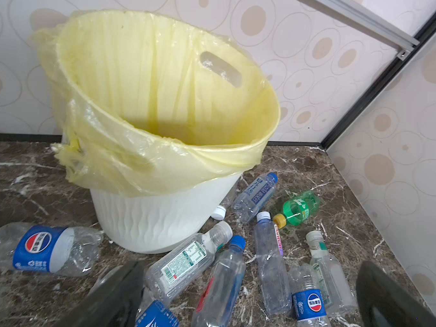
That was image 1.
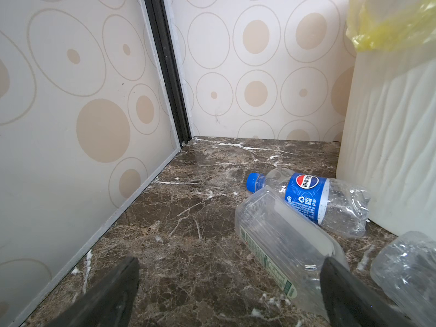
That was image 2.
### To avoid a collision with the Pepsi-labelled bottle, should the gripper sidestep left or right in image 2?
left

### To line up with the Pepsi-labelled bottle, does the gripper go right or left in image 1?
left

